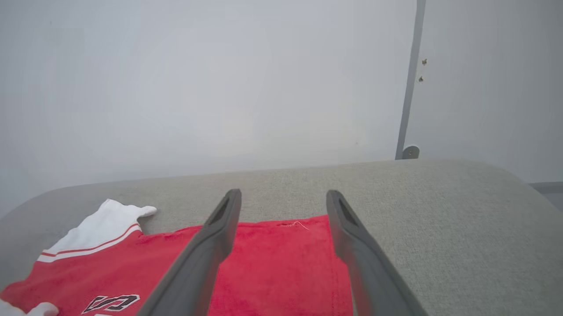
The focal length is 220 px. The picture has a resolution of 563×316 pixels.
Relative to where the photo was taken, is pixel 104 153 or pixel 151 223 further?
pixel 104 153

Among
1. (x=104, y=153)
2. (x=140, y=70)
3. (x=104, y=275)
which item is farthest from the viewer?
(x=104, y=153)

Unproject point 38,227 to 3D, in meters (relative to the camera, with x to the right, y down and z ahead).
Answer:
(-0.469, 0.101, 0.393)

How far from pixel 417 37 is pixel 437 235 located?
0.39 m

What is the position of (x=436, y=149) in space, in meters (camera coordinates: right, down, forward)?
(0.408, -0.070, 0.568)

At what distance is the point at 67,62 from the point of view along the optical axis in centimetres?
51.8

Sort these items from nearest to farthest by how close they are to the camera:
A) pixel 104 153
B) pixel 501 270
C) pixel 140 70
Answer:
pixel 501 270, pixel 140 70, pixel 104 153

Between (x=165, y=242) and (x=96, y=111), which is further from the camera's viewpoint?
(x=96, y=111)

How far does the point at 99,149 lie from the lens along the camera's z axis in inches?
26.20

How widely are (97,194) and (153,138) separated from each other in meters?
0.22

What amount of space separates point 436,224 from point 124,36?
68.7 cm

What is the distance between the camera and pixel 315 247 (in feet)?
0.82

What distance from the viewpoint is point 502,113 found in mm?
491

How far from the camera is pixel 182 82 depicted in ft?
1.71

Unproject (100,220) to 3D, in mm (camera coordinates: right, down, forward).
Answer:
(-310, 78, 362)

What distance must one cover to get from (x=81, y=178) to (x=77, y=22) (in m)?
0.51

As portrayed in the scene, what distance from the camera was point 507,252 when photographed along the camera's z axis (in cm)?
21.4

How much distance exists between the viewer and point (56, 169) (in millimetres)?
720

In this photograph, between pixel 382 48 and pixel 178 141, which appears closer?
pixel 382 48

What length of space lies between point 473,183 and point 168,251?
1.431 ft

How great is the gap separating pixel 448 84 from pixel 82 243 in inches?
29.73

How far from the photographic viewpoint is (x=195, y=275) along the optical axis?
6.2 centimetres

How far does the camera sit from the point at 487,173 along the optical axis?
1.059ft
